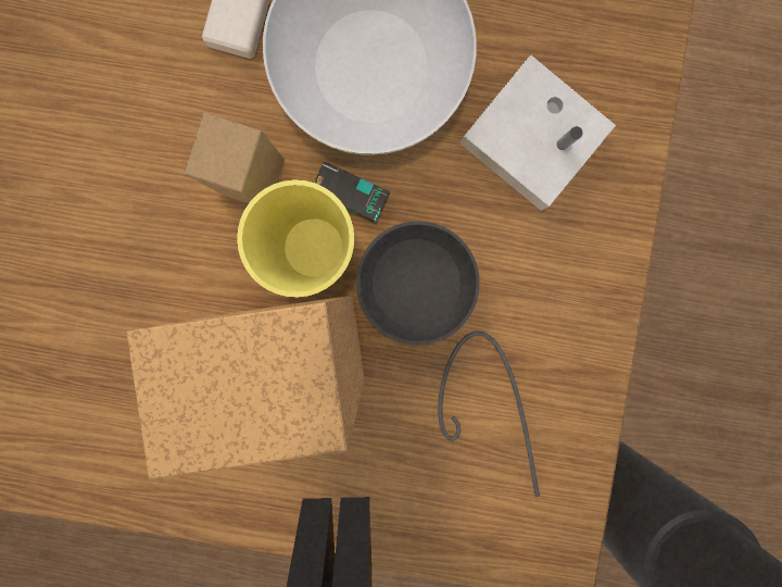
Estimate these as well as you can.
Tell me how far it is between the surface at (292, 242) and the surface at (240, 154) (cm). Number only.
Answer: 9.6
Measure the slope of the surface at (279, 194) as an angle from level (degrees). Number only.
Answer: 83
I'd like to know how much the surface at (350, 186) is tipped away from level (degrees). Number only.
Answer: 0
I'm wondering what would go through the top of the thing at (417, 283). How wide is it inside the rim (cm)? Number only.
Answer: 8.3
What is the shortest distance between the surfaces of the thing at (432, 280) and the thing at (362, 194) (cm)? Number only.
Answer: 1.3
